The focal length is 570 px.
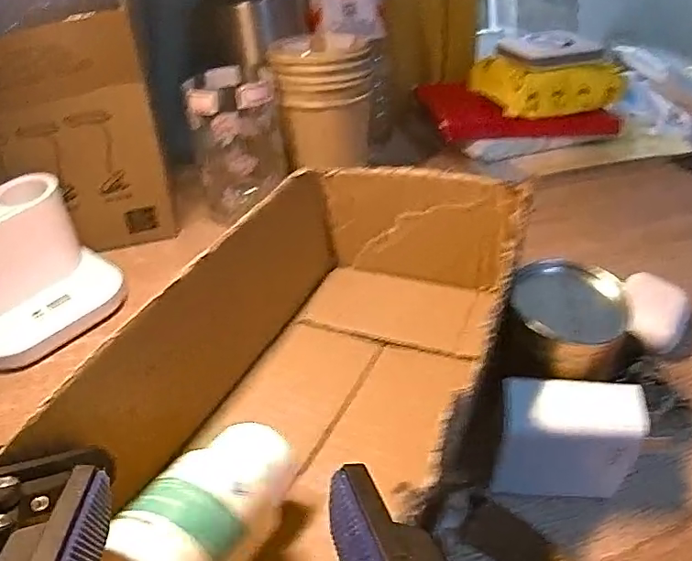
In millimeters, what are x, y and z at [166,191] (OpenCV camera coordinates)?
(-122, -63, 375)

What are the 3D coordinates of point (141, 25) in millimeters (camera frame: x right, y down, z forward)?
(-153, -210, 401)

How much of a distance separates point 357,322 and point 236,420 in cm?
8.6

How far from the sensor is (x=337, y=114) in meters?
0.380

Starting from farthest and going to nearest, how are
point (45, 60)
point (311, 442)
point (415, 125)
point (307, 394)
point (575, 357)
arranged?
point (415, 125), point (45, 60), point (307, 394), point (311, 442), point (575, 357)

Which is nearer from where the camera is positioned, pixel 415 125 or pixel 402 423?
pixel 402 423

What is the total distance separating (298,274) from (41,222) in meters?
0.161

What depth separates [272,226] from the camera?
0.943 ft

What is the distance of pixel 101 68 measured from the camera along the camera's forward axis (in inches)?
12.23

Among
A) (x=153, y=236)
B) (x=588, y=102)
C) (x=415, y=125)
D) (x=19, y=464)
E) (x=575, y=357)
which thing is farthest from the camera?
(x=415, y=125)

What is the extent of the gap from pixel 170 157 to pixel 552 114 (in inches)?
13.16

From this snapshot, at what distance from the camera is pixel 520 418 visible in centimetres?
19.3

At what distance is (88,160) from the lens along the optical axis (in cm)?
34.7

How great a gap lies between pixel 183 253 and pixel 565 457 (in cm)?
28.2

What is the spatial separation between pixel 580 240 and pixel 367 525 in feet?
1.066

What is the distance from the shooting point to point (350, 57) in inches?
14.25

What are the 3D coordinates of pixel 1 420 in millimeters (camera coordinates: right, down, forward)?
(-178, 73, 250)

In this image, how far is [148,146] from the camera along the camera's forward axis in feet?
1.166

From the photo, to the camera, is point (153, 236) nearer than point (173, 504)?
No

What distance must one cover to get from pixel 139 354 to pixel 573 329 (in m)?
0.171

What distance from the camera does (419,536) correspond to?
0.097 m

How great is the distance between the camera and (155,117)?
1.157ft

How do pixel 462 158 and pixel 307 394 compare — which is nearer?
pixel 307 394
